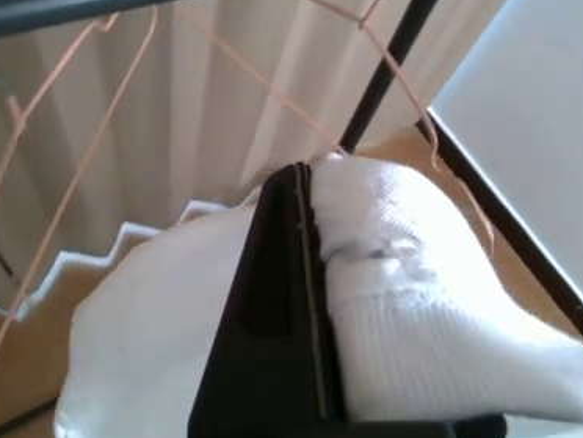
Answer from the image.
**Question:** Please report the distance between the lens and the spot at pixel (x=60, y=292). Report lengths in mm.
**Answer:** 1344 mm

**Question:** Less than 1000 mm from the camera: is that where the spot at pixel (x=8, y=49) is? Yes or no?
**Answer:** yes

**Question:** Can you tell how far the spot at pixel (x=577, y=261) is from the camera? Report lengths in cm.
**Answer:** 158.0 cm

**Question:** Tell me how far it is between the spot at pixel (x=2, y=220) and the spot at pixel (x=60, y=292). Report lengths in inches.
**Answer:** 16.3 in

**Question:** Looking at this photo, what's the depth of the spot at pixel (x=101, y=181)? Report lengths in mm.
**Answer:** 1101 mm

